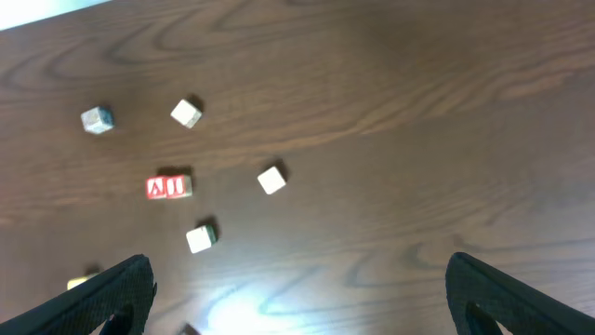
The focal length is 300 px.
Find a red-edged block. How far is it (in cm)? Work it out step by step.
Pixel: (178, 184)
Edges: (165, 188), (190, 185)
Apparent size = sqrt((190 - 165)**2 + (188 - 185)**2) = 25 px
True size ~ 3.6 cm
Distance = focal length * true size / apparent size = 300 * 3.6 / 25 = 43.2 cm
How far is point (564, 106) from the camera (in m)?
0.46
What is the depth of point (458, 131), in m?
0.47
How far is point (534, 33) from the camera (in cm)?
47.4
